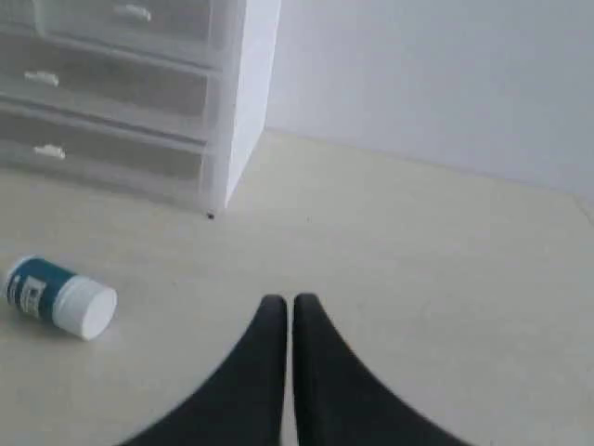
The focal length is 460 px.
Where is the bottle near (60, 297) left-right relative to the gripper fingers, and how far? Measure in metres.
0.158 metres left, more or less.
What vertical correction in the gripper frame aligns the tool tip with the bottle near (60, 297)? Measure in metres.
Go 0.099 metres down.
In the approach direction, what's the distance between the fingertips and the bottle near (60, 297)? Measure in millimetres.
173 millimetres ahead.
